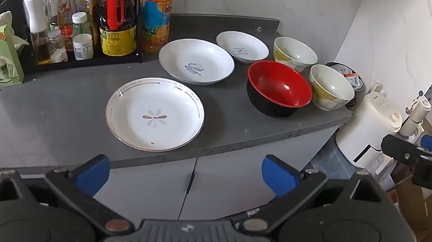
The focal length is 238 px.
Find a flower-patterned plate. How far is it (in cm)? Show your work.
Location: (155, 114)
Edges: (106, 107), (204, 121)
Apparent size = sqrt((204 - 106)**2 + (121 - 107)**2) = 99 px
Actual size ~ 20.1 cm
Depth = focal length * actual size / apparent size = 238 * 20.1 / 99 = 48.3 cm
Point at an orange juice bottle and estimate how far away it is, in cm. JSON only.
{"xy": [157, 4], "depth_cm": 56.7}
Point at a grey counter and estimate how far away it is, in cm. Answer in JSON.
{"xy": [63, 111], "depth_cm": 48.2}
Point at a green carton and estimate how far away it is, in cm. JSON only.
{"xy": [0, 56], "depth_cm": 44.8}
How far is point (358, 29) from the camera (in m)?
0.99
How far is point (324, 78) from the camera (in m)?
0.64
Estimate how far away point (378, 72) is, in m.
0.91
